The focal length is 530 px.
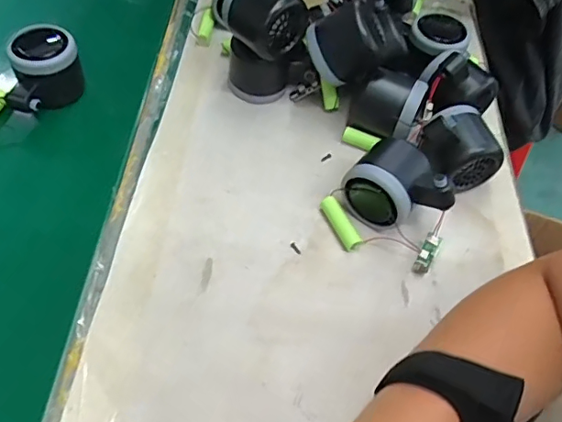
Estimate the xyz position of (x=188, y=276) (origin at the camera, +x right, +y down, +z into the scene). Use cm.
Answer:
(-7.0, 5.0, 40.2)

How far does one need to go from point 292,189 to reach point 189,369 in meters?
0.18

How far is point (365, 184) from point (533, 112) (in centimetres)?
57.2

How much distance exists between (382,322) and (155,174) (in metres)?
0.23

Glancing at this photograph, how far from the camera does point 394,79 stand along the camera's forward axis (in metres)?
0.48

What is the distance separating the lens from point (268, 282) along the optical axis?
0.41 metres

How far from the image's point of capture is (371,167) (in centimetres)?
40.4

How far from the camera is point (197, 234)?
426mm

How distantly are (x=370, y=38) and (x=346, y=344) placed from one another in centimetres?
25.1

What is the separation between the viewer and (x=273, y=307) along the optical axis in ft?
1.29

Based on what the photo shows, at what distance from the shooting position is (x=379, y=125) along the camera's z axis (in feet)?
1.59

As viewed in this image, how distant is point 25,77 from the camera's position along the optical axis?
48.5 centimetres

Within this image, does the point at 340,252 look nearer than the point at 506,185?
Yes

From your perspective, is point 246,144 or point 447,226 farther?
point 246,144

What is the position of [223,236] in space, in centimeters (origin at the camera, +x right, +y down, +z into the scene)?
(-4.6, 2.0, 42.6)

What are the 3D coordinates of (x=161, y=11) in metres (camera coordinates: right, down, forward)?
(-0.156, -0.261, 0.695)

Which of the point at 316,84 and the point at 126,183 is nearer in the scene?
the point at 126,183

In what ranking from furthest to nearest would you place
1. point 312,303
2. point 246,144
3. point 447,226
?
point 246,144 > point 447,226 > point 312,303

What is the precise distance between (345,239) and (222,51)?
259 millimetres

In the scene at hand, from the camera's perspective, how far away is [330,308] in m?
0.40

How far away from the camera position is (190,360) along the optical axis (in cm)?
36.1

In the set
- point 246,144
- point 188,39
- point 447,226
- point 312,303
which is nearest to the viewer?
point 312,303

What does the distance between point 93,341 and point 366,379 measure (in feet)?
0.62
